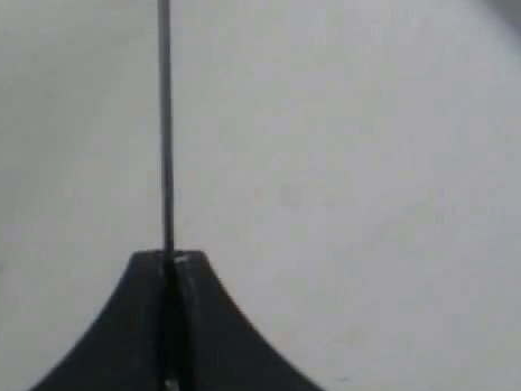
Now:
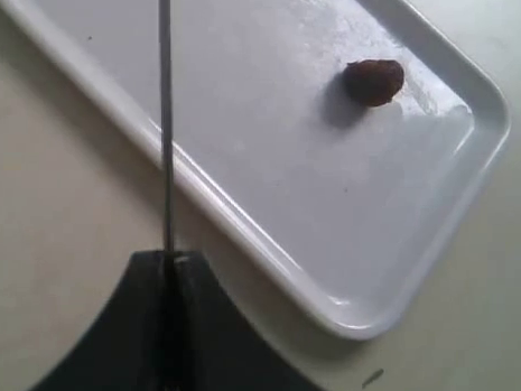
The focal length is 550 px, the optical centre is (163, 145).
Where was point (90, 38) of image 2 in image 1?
out of view
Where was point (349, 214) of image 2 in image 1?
out of view
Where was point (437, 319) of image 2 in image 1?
out of view
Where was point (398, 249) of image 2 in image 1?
out of view
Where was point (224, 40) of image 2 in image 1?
out of view
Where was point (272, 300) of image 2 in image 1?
out of view
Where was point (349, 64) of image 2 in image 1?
out of view
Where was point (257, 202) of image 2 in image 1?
out of view
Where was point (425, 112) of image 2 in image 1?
out of view
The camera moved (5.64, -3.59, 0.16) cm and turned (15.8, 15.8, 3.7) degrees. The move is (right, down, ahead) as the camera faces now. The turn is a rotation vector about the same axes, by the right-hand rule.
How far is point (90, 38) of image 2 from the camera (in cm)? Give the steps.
Same point in image 1: out of view, so can't triangulate
Depth: about 28.0 cm
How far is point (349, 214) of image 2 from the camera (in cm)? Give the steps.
Same point in image 1: out of view, so can't triangulate
Depth: about 28.2 cm
